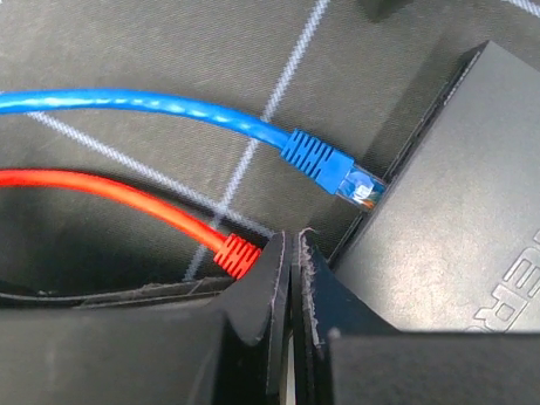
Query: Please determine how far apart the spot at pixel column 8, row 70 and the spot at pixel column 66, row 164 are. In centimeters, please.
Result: Straight-line distance, the spot at pixel column 8, row 70 to the spot at pixel column 66, row 164: 3.9 cm.
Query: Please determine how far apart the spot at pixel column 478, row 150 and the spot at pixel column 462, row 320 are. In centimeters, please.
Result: Straight-line distance, the spot at pixel column 478, row 150 to the spot at pixel column 462, row 320: 5.2 cm.
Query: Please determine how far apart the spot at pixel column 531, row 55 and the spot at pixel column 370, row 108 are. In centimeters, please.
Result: Straight-line distance, the spot at pixel column 531, row 55 to the spot at pixel column 370, row 108: 5.5 cm.
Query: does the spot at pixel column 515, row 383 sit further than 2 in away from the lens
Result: no
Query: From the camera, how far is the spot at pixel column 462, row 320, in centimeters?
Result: From where the picture was taken, the spot at pixel column 462, row 320 is about 13.7 cm away.
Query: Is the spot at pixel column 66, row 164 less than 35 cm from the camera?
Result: yes
